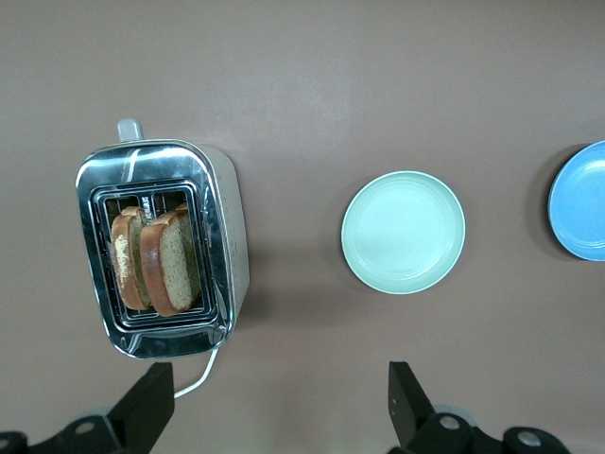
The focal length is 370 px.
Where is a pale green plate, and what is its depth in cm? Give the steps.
Position in the image: (402, 238)
Edges: (341, 232), (464, 232)
Size in pixels = 464 - 341 = 123 px
Physical size ≈ 19.8 cm
Depth = focal length · physical size / size in pixels = 370 · 19.8 / 123 = 59.6 cm
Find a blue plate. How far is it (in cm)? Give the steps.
Position in the image: (577, 202)
Edges: (576, 153), (576, 255)
Size in pixels = 255 - 153 = 102 px
Physical size ≈ 16.5 cm
Depth = focal length · physical size / size in pixels = 370 · 16.5 / 102 = 59.9 cm
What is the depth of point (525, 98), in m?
0.568
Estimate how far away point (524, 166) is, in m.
0.587
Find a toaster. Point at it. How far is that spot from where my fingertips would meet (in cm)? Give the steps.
Where the fingertips would meet: pixel (282, 369), depth ≈ 16.4 cm
Toaster: pixel (154, 175), depth ≈ 38.7 cm
Ahead = object depth - fingertip depth = 38.7 - 16.4 = 22.3 cm
Right of the fingertips ≈ -15.0 cm
Down from the fingertips ≈ -12.1 cm
Straight-line distance = √(ahead² + right² + down²) = √(22.3² + (-15.0)² + (-12.1)²) = 29.5 cm
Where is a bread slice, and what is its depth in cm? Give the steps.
Position in the image: (127, 226)
Edges: (126, 207), (132, 308)
Size in pixels = √((132 - 126)² + (308 - 207)²) = 101 px
Physical size ≈ 10.6 cm
Depth = focal length · physical size / size in pixels = 370 · 10.6 / 101 = 38.8 cm
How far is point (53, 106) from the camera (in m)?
0.539
